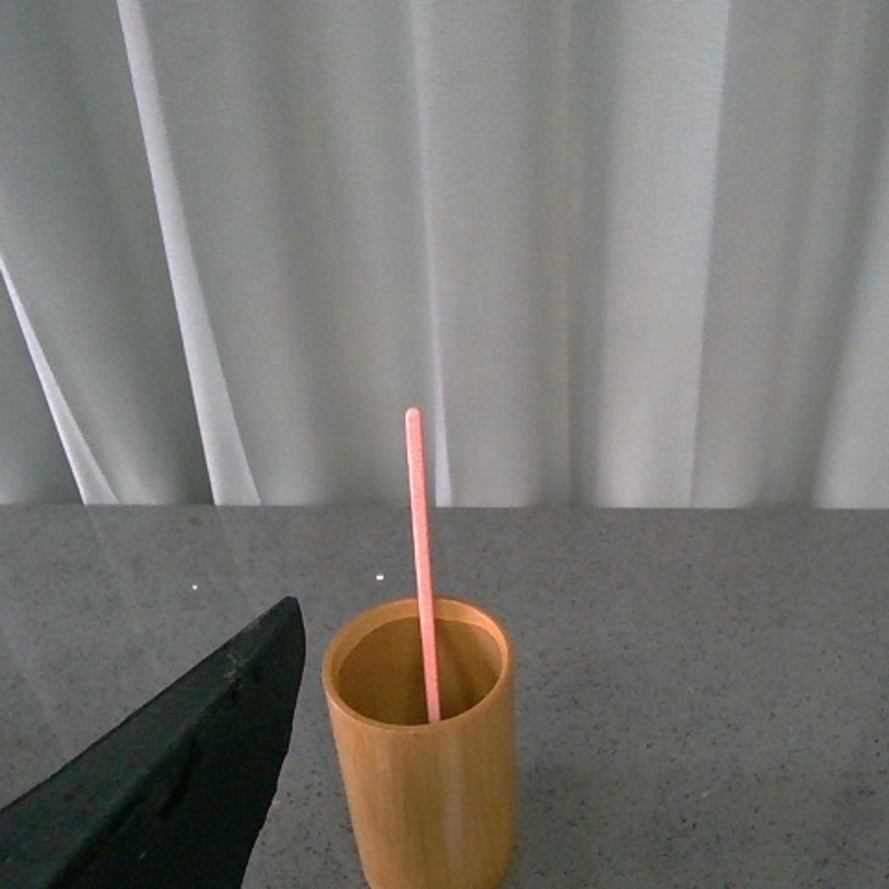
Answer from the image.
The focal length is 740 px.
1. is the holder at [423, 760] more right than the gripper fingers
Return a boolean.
False
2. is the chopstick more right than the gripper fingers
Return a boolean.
False
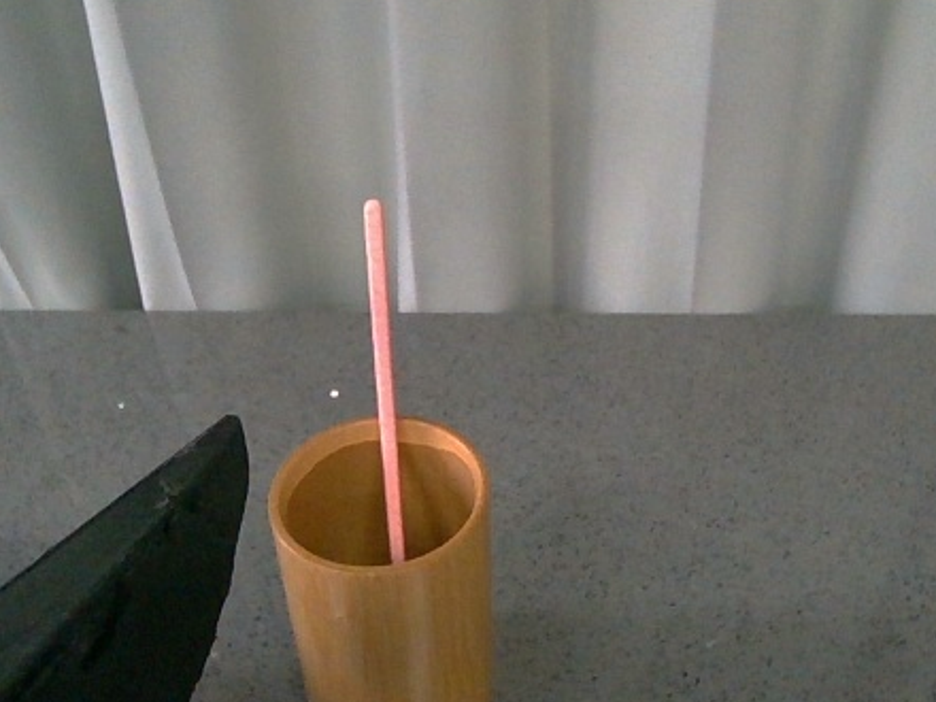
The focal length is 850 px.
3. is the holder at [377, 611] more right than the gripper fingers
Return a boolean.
False
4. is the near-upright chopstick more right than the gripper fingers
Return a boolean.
False
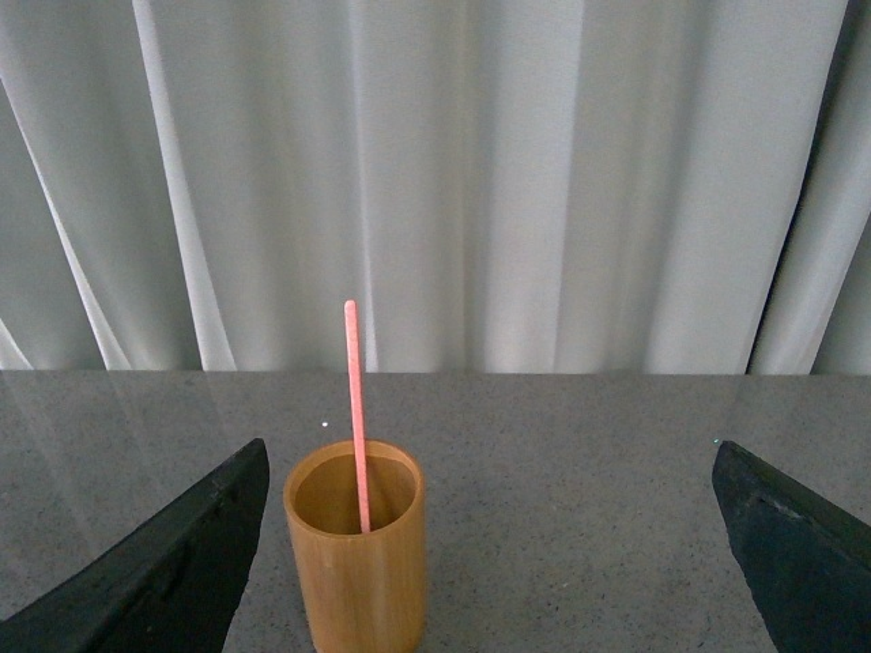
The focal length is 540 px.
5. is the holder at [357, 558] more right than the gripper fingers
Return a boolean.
False
